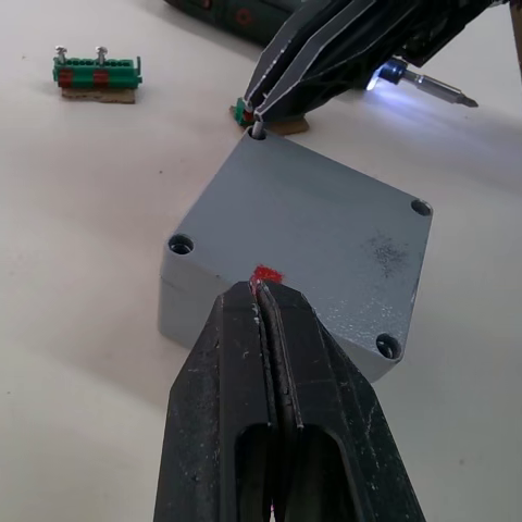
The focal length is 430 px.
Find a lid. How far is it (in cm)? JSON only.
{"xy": [323, 235], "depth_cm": 14.1}
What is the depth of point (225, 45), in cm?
29.8
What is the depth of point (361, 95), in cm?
29.9
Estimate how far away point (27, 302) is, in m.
0.168
